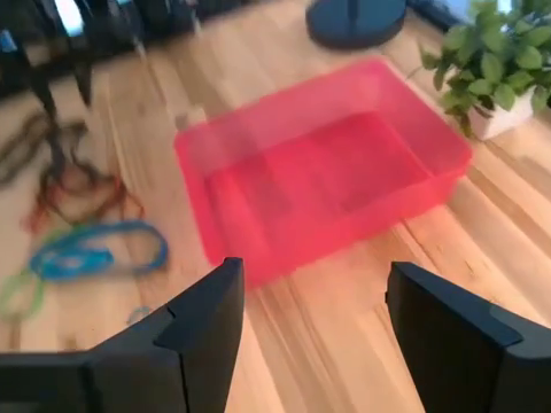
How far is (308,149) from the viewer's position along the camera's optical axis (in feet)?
1.487

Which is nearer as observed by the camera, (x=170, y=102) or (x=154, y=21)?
(x=170, y=102)

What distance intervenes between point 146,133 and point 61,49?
139mm

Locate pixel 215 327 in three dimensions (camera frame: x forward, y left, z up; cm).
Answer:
(7.5, 1.2, -2.4)

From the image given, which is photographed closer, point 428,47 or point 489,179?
point 489,179

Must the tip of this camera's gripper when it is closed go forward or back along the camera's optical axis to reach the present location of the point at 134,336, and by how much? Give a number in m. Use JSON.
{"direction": "back", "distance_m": 0.046}

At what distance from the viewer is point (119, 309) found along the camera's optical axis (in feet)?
1.233

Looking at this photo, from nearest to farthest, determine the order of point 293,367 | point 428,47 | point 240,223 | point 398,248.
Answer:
point 293,367 < point 398,248 < point 240,223 < point 428,47

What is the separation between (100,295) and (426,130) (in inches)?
14.92

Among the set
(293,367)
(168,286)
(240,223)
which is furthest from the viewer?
(240,223)

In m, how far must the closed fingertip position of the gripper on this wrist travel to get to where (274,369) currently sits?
0.238

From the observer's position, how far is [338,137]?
457 millimetres

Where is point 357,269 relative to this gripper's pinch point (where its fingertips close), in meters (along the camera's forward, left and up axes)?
(0.243, -0.065, -0.041)

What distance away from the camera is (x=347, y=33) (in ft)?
1.775

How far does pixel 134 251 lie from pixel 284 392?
0.726ft

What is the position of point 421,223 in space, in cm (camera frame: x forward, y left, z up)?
(36.7, -14.6, -1.7)

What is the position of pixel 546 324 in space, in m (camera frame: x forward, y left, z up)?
(0.293, -0.219, -0.095)

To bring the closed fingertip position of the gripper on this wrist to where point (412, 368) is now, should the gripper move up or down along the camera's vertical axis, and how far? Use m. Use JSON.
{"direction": "down", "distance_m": 0.020}

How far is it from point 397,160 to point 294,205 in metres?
0.128

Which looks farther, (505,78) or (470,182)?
(470,182)

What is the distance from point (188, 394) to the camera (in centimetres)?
6.2

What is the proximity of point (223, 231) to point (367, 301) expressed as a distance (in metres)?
0.169

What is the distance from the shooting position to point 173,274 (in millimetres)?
387

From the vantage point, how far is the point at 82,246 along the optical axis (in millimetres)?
429

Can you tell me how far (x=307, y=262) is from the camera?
36.0 centimetres

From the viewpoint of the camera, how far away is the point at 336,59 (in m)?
0.551

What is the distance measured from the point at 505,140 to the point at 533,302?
0.189 m
